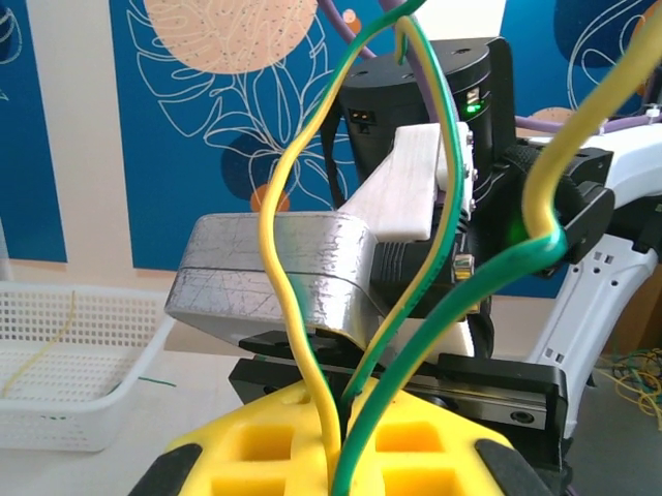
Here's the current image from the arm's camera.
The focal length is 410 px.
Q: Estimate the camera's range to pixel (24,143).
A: 61.0 centimeters or so.
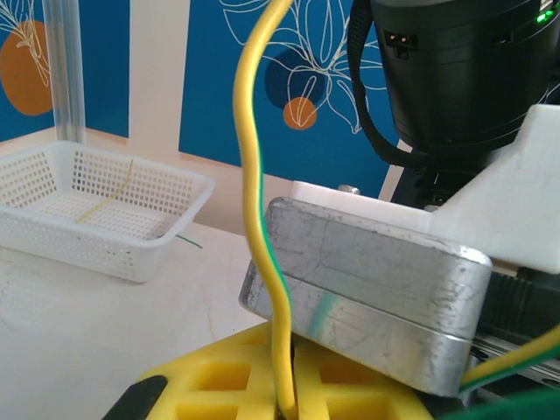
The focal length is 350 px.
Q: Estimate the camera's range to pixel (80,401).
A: 36.2 centimeters or so.
